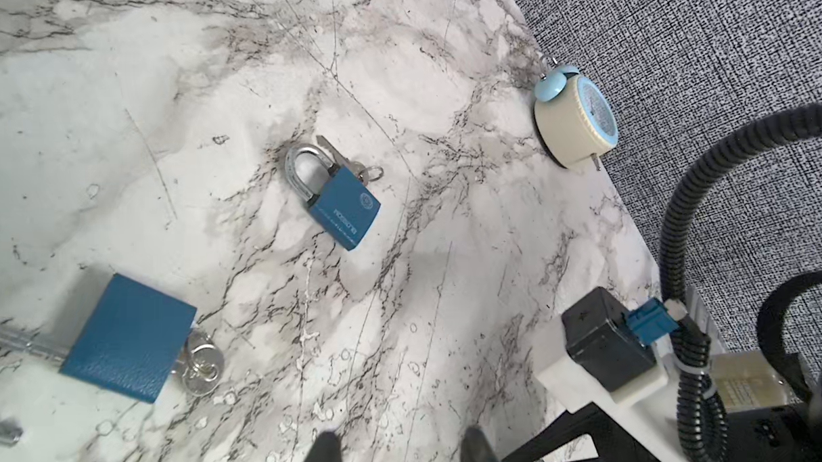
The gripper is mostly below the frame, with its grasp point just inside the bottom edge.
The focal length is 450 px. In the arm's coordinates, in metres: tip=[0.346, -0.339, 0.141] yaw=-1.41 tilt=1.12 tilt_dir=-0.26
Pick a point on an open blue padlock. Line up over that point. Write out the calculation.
Open blue padlock: pixel (126, 335)
Spot straight below the gripper: (394, 458)
Offset right in the picture ≈ -0.033 m
Offset up in the picture ≈ 0.041 m
Picture right, in the arm's axes = (cos(yaw), sin(yaw)) = (cos(-1.41), sin(-1.41)) = (0.160, -0.987)
Picture up, in the arm's axes = (-sin(yaw), cos(yaw)) = (0.987, 0.160)
Move = offset right × picture right + offset up × picture up = -0.033 × (0.160, -0.987) + 0.041 × (0.987, 0.160) = (0.035, 0.039) m
Target = tip + move = (0.346, -0.339) + (0.035, 0.039) = (0.381, -0.300) m
Length of the move = √(0.035² + 0.039²) = 0.052 m
Lined up before the move (within 0.02 m)? 0.052 ≥ 0.02, so no
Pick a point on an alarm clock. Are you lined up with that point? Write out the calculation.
Alarm clock: pixel (575, 123)
Spot straight below the gripper: (394, 458)
Offset right in the picture ≈ 0.303 m
Offset up in the picture ≈ 0.272 m
Picture right, in the arm's axes = (cos(yaw), sin(yaw)) = (cos(-1.41), sin(-1.41)) = (0.160, -0.987)
Picture up, in the arm's axes = (-sin(yaw), cos(yaw)) = (0.987, 0.160)
Move = offset right × picture right + offset up × picture up = 0.303 × (0.160, -0.987) + 0.272 × (0.987, 0.160) = (0.317, -0.256) m
Target = tip + move = (0.346, -0.339) + (0.317, -0.256) = (0.663, -0.595) m
Length of the move = √(0.317² + (-0.256)²) = 0.407 m
Lined up (within 0.02 m)? 0.407 ≥ 0.02, so no
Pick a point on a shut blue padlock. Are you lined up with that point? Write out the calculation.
Shut blue padlock: pixel (347, 210)
Spot straight below the gripper: (394, 458)
Offset right in the picture ≈ 0.063 m, after correcting for the viewing angle (in raw pixels, the point is left of the landing spot)
Offset up in the picture ≈ 0.118 m
Picture right, in the arm's axes = (cos(yaw), sin(yaw)) = (cos(-1.41), sin(-1.41)) = (0.160, -0.987)
Picture up, in the arm's axes = (-sin(yaw), cos(yaw)) = (0.987, 0.160)
Move = offset right × picture right + offset up × picture up = 0.063 × (0.160, -0.987) + 0.118 × (0.987, 0.160) = (0.127, -0.043) m
Target = tip + move = (0.346, -0.339) + (0.127, -0.043) = (0.473, -0.382) m
Length of the move = √(0.127² + (-0.043)²) = 0.134 m
Lined up (within 0.02 m)? 0.134 ≥ 0.02, so no
